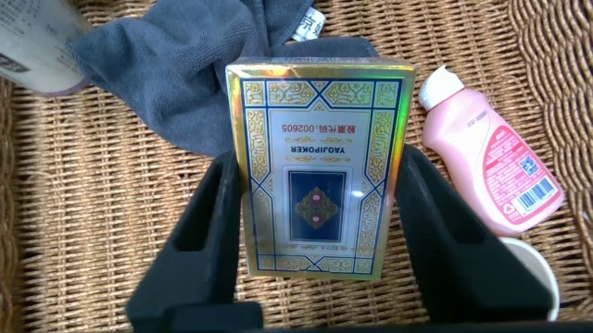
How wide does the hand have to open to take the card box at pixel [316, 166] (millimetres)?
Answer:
61 millimetres
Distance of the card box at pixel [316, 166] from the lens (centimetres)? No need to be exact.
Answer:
11 centimetres
